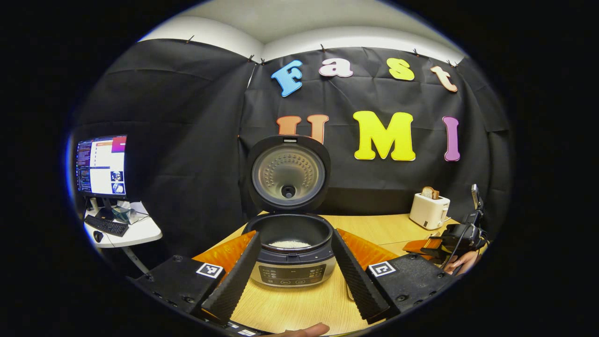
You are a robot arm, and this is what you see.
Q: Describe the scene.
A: A rice cooker with its lid open sits on a wooden table between the gripper's two jaws, with a toaster off to the right. Black fabric hangs behind it, with colorful letters spelling "Fast UMI". On the left, a white desk holds a monitor and keyboard.
Q: Depth estimate for the point at (311, 194), please. Report lengths in centimetres. Round it.
A: 41 cm
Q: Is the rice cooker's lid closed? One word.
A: No
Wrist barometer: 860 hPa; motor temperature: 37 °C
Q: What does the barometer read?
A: The wrist barometer reads 860 hPa.
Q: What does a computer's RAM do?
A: RAM temporarily holds the data and programs the computer is currently using.
Q: Which one is more in the foreground, the point at (269, 207) or the point at (340, 129)?
A: the point at (269, 207)
Q: For this image, determine the depth of the point at (246, 115). Report lengths in centimetres. Round it.
A: 93 cm
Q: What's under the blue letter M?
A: The M is yellow, not blue.
Q: Guess how far the little white rice located at (290, 244) is from the lens. Report lengths in centimetres. Round it.
A: 39 cm
